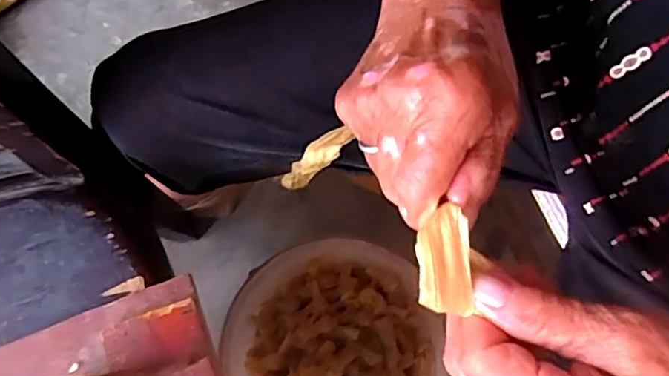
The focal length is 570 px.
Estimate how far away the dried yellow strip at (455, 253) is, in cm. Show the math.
Opposite edges: (449, 202), (449, 315)
Actual size ≈ 4.4 cm
Size in the image = 315 - 202 = 113 px
Depth = focal length × actual size / size in the image = 570 × 4.4 / 113 = 22.2 cm
